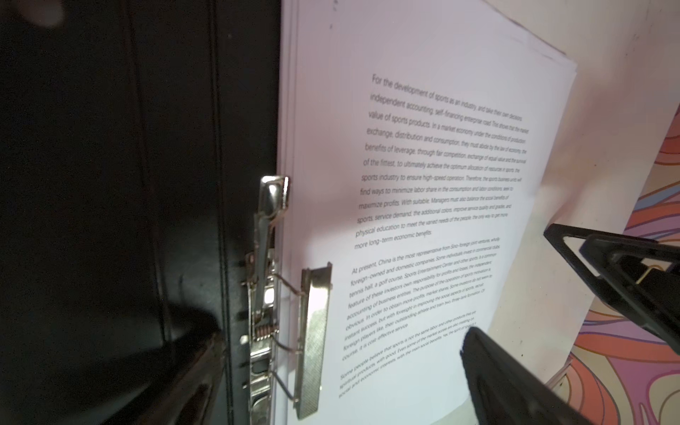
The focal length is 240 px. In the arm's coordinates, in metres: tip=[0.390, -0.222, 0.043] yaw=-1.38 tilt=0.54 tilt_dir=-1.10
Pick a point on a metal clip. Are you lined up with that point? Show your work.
Metal clip: pixel (312, 331)
Going straight down, the gripper lands at: (324, 323)
Error right in the picture ≈ -0.005 m
Error up in the picture ≈ -0.002 m
Picture right, in the arm's axes = (cos(yaw), sin(yaw)) = (cos(-1.38), sin(-1.38)) = (0.190, -0.982)
Picture up, in the arm's axes = (-sin(yaw), cos(yaw)) = (0.982, 0.190)
Move = error right × picture right + error up × picture up = -0.005 × (0.190, -0.982) + (-0.002) × (0.982, 0.190) = (-0.003, 0.005) m
New position = tip + move = (0.390, -0.222) + (-0.003, 0.005) = (0.387, -0.217) m
Length of the move = √((-0.003)² + 0.005²) = 0.006 m
Lined up (within 0.02 m)? 0.006 < 0.02, so yes
